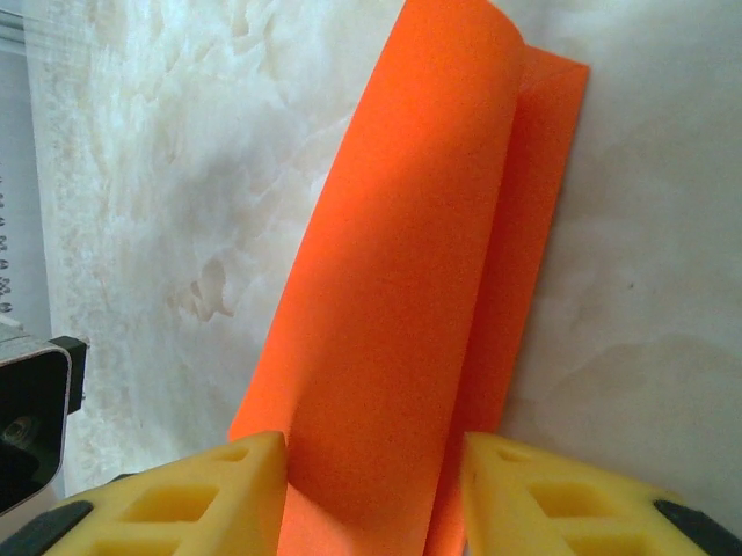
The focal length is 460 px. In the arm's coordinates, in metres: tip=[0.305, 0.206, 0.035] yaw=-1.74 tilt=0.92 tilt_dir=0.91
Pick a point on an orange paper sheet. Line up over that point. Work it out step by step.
Orange paper sheet: at (377, 361)
Going straight down, the gripper lands at: (374, 455)
Error right in the image ≈ 0.008 m
Error up in the image ≈ 0.022 m
Image right, in the arm's axes = (cos(yaw), sin(yaw)) = (cos(-1.74), sin(-1.74)) = (-0.168, -0.986)
Image up, in the arm's axes = (-sin(yaw), cos(yaw)) = (0.986, -0.168)
Move = error right × image right + error up × image up = 0.008 × (-0.168, -0.986) + 0.022 × (0.986, -0.168) = (0.020, -0.012) m
Goal = tip + move = (0.305, 0.206) + (0.020, -0.012) = (0.325, 0.194) m
Distance to move = √(0.020² + (-0.012)²) = 0.023 m
Already lined up (within 0.02 m)? 0.023 ≥ 0.02, so no
